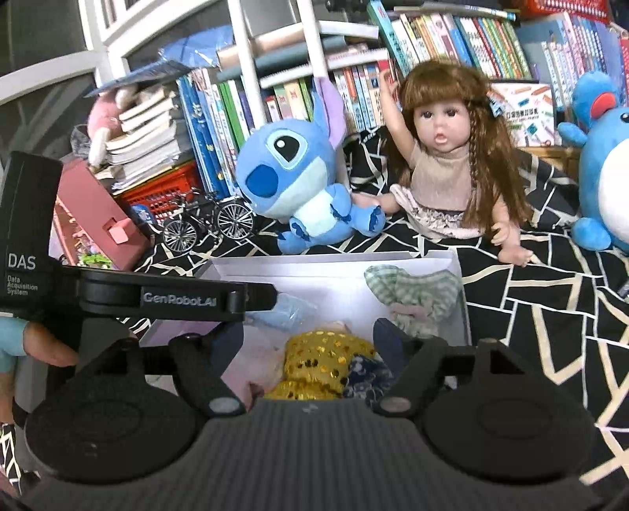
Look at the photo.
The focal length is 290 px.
If you measured straight from the gold doll seen at column 322, row 366 to the box seen at column 315, row 271 with a ruler, what would you get, in centimeters? Round it. Just the number.

15

Please tell me the depth of the gold doll seen at column 322, row 366 as seen from the camera. Give it in centimeters. Round it. Just the number.

20

What depth does the camera see the point at column 504, row 326 at, in centimeters? Round it. Just the number.

22

the point at column 403, row 171 or the box seen at column 315, row 271 nearer to camera

box seen at column 315, row 271

What's the distance from my viewpoint to the point at column 164, row 122, in centimeters? Round it. Just the number.

43

what depth is the point at column 155, row 170 at
Give it in centimeters. Round it. Just the number.

47

